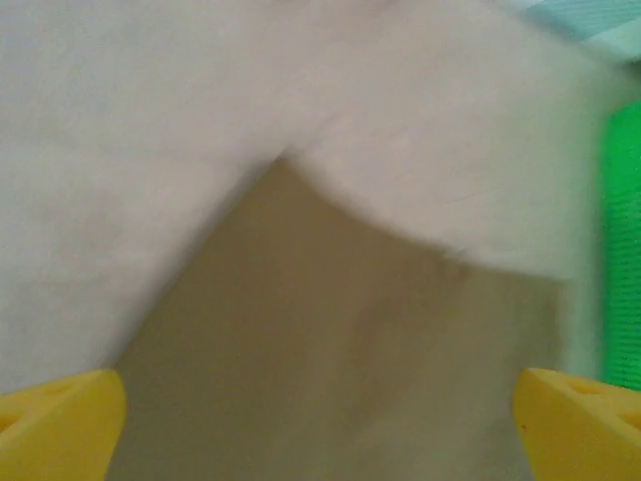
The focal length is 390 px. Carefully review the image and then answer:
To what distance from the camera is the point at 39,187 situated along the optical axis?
0.163m

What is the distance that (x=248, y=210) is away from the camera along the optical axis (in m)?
0.209

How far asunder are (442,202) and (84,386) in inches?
9.83

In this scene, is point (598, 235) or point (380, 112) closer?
point (380, 112)

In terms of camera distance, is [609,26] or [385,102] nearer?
[385,102]

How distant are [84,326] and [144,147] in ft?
0.280

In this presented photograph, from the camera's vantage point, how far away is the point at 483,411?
31.7cm

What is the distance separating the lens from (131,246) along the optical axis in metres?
0.182

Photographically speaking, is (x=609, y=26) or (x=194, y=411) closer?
(x=194, y=411)

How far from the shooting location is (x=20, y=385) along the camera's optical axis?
0.164 meters

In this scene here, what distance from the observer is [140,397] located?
0.188m

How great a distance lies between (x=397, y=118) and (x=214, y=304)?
0.162m

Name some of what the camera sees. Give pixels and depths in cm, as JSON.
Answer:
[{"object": "olive cloth", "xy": [331, 351], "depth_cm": 24.0}]

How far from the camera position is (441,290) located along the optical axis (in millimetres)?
284

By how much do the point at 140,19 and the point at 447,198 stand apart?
0.215 metres

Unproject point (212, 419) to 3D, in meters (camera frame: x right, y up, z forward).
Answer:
(-0.054, -0.093, 0.206)

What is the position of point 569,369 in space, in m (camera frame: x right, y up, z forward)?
(0.247, -0.124, 0.378)

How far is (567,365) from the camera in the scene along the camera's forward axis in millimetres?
377
